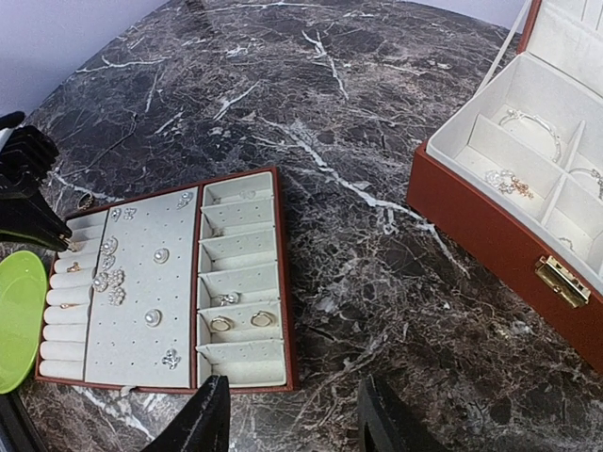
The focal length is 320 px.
Which one, the box at pixel column 530, row 129 or the cream-lined tray at pixel column 168, row 298, is closer to the gripper's fingertips? -> the cream-lined tray
So in this shot, is the gold clasp right or left of the cream-lined tray at pixel column 168, row 298? -> right
Looking at the gold clasp, would the cream-lined tray at pixel column 168, row 298 have to come closer to the camera or go farther from it to end up there? -> closer
